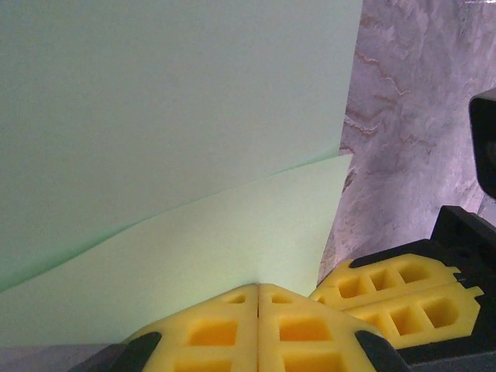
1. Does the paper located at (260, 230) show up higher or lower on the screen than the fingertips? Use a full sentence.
In the picture, the paper located at (260, 230) appears higher than the fingertips.
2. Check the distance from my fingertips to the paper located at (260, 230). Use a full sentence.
The straight-line distance between the gripper tips and the paper located at (260, 230) is 2.5 cm.
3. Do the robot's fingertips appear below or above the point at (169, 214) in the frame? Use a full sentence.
The robot's fingertips appear below the point at (169, 214) in the frame.
